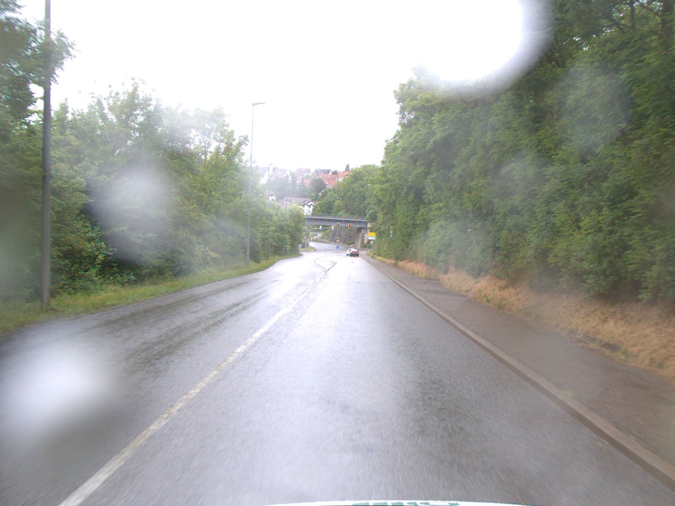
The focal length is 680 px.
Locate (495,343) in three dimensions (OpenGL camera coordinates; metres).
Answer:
(2.59, -1.41, -11.03)

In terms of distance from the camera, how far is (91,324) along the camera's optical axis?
13140 millimetres

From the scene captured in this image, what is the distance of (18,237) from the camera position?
1552cm

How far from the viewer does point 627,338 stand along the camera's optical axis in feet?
36.9

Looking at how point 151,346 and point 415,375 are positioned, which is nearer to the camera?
point 415,375

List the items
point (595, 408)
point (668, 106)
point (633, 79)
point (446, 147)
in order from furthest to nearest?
point (446, 147) > point (633, 79) > point (668, 106) > point (595, 408)

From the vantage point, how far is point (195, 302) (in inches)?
728

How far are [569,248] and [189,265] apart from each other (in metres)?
19.5

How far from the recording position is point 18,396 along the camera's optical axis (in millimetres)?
7049

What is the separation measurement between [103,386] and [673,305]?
922 cm

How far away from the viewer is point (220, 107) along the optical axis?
39.7 meters

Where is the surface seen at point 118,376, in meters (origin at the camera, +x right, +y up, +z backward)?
(-2.57, -1.39, -8.14)

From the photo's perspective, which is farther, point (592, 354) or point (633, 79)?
point (633, 79)

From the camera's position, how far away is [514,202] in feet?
68.8

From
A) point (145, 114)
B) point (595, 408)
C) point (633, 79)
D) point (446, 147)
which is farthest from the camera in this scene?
point (446, 147)

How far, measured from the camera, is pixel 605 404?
651cm

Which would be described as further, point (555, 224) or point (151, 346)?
point (555, 224)

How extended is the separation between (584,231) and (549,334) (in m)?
3.59

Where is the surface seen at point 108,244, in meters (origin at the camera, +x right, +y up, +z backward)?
(-8.08, 0.28, -24.53)

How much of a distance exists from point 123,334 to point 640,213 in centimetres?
970

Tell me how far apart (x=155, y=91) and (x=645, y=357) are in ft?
68.2

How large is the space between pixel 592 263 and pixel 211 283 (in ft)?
55.8

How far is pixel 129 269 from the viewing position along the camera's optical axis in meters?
23.5
